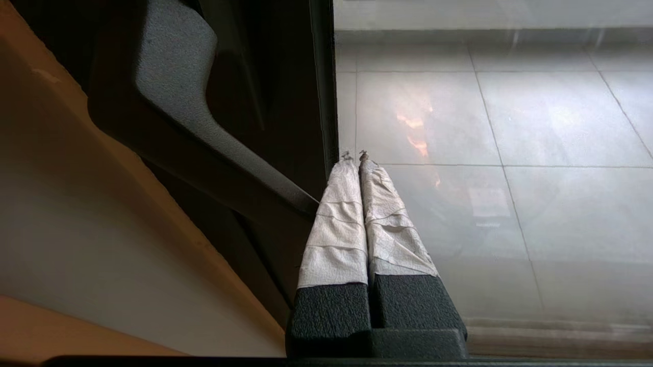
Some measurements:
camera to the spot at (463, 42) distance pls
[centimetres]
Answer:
Estimated at 172.2 cm.
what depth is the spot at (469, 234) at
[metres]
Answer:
About 1.181 m from the camera.
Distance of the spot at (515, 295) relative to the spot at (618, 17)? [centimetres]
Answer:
~149.8 cm
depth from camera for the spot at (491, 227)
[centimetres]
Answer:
Somewhere near 119.0 cm.
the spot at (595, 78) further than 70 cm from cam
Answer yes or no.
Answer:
Yes
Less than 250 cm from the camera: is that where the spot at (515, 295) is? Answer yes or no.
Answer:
Yes
